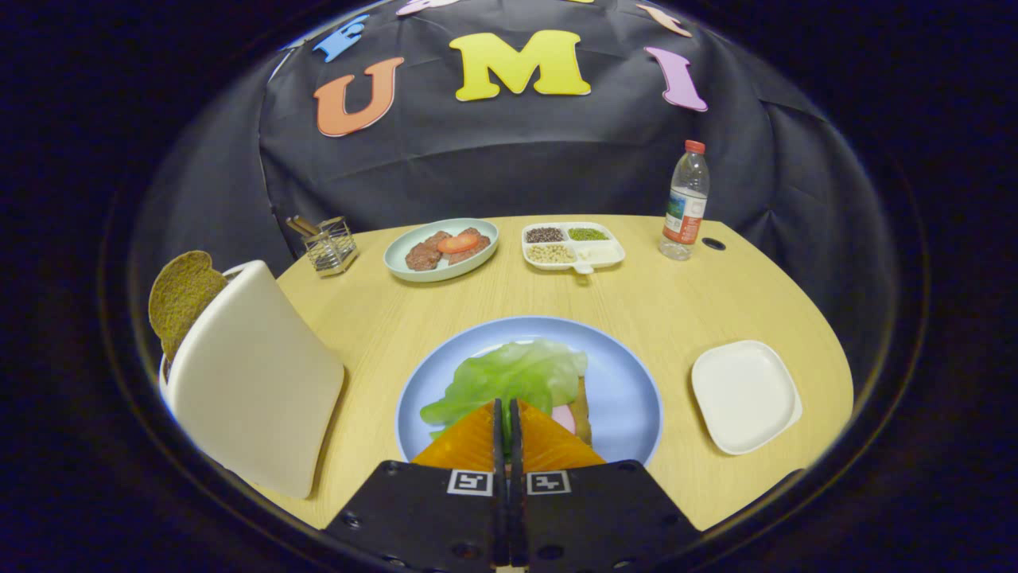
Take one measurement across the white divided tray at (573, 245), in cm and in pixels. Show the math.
Physical span ≈ 16.8 cm
Edge pixels: (522, 248), (623, 248)
Span in pixels = 623 - 522 = 101 px
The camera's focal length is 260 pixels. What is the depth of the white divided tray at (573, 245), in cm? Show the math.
Depth = focal length × physical span / span in pixels = 260 × 16.8 / 101 = 43.2 cm
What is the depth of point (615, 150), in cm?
55.7
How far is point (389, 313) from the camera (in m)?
0.318
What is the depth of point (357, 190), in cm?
60.0
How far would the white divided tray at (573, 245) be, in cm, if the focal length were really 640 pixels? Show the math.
Depth = focal length × physical span / span in pixels = 640 × 16.8 / 101 = 106.5 cm
